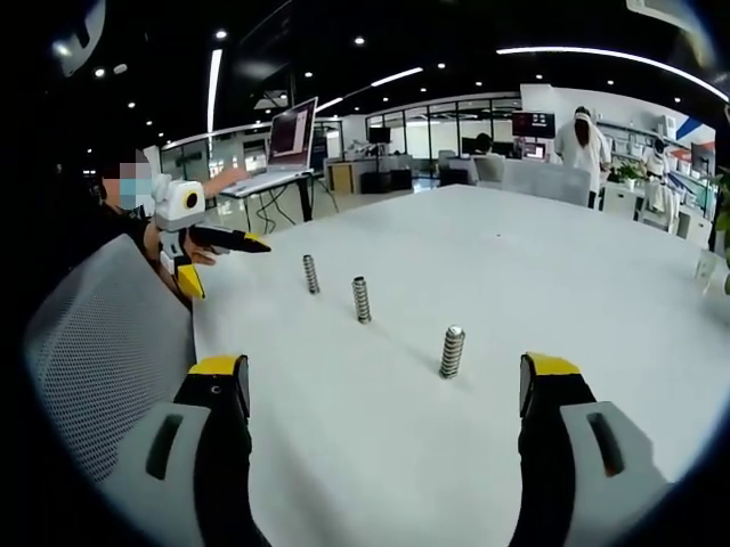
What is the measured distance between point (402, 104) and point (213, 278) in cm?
620.7

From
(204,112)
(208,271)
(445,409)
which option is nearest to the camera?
(445,409)

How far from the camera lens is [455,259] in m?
0.464

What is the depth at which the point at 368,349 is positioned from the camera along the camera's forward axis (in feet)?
0.838

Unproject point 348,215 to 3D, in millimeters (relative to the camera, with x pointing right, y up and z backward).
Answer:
(-91, 164, -850)

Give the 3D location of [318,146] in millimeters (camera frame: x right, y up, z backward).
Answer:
(-1354, 2836, -5355)

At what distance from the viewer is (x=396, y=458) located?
13.4cm

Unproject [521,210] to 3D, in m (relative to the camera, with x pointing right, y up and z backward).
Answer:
(0.581, 0.204, -0.810)

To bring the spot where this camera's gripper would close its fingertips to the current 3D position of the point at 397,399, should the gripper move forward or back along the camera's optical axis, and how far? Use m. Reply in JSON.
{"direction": "forward", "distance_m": 0.064}

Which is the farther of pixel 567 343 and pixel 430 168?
pixel 430 168

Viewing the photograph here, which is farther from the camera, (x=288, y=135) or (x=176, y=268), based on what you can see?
(x=288, y=135)

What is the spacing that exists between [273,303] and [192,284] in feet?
0.506

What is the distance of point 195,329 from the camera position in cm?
28.8

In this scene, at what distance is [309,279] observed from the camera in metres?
0.365

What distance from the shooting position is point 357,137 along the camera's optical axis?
5490 millimetres

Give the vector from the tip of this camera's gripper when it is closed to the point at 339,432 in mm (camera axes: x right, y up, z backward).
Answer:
(-32, -77, -34)

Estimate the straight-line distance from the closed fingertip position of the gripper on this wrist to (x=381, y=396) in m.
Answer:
0.091

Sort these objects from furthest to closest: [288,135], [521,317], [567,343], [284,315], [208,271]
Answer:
[288,135], [208,271], [284,315], [521,317], [567,343]

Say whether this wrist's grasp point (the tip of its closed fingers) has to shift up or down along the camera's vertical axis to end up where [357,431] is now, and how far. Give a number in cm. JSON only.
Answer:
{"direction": "down", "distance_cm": 7.5}

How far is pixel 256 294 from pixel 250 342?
13.4 cm

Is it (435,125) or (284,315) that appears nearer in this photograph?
(284,315)

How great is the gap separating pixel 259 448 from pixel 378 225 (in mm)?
653

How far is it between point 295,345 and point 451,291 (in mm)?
235

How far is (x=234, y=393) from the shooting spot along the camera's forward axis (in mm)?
68

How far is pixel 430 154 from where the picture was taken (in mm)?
5194

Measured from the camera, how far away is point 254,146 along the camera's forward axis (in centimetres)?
525.0

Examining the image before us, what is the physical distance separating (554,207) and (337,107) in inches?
233.16
